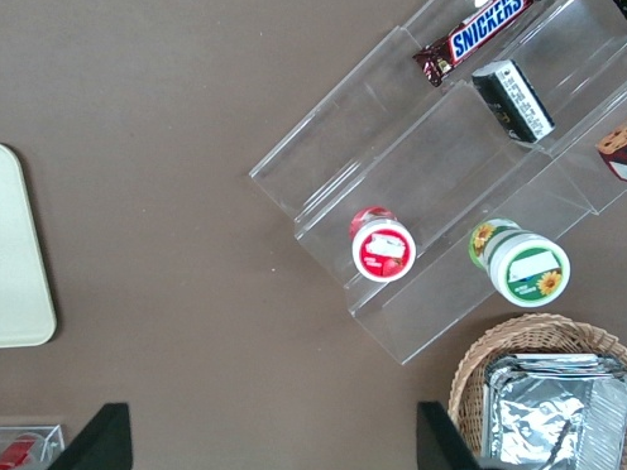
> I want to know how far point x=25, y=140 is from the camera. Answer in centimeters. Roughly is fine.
Roughly 57 centimeters from the viewpoint.
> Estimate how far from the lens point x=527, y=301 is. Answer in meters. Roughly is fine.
It's about 0.37 meters away.
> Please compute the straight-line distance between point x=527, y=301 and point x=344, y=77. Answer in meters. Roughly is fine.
My estimate is 0.31 meters.
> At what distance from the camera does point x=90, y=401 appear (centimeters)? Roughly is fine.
About 67 centimeters.
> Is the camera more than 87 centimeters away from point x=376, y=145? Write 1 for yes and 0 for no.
0
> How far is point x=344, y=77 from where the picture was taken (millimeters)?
545 millimeters from the camera.
